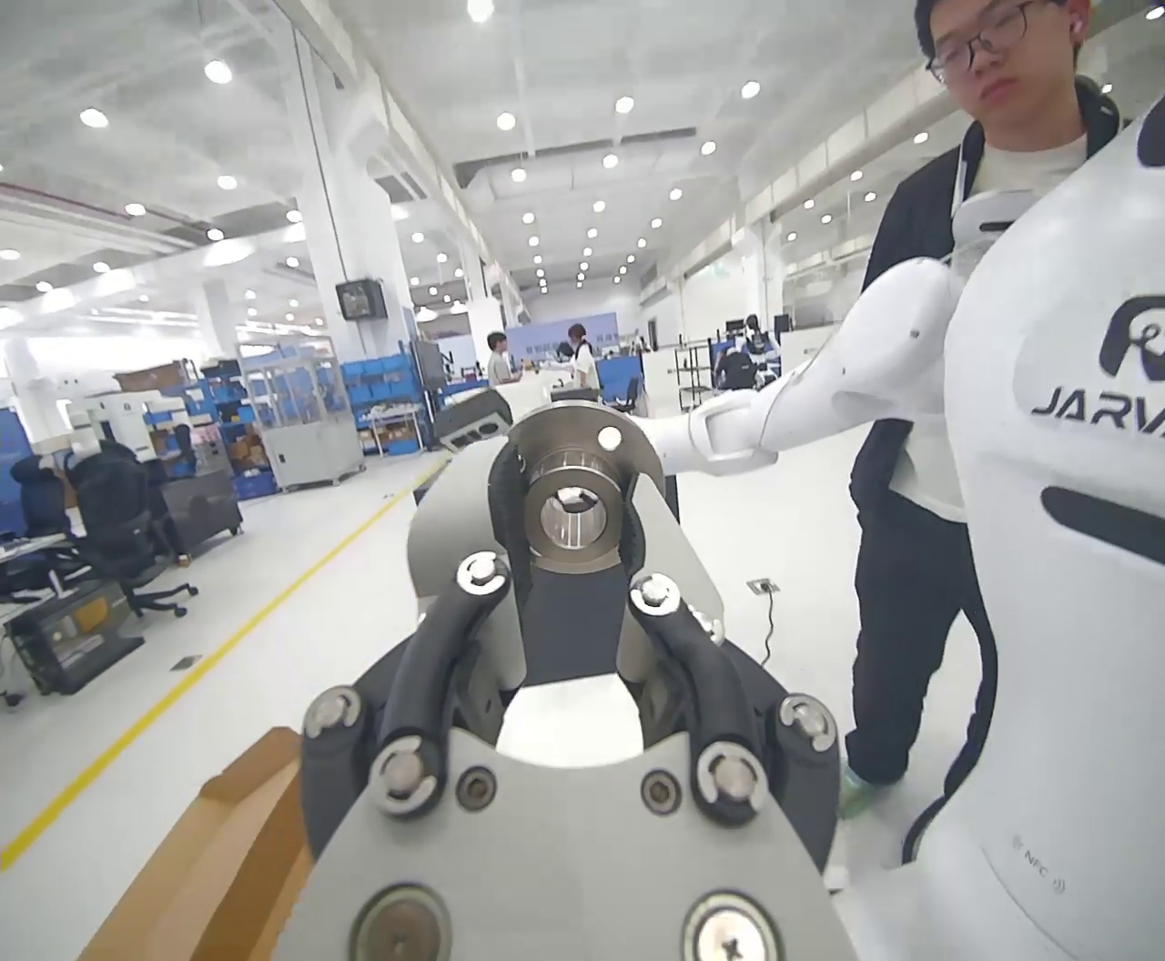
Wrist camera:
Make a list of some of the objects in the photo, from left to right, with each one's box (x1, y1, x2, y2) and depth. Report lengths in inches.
1. black office chair: [66, 442, 198, 617], 101.8 in
2. brown cardboard box: [78, 729, 312, 961], 16.0 in
3. brown cardboard box: [114, 360, 187, 392], 196.9 in
4. brown cardboard box: [227, 440, 251, 465], 208.4 in
5. blue storage bin: [233, 471, 279, 501], 216.9 in
6. black monitor: [336, 278, 388, 321], 196.7 in
7. blue storage bin: [380, 354, 411, 375], 217.4 in
8. black metal rack: [674, 339, 714, 413], 250.4 in

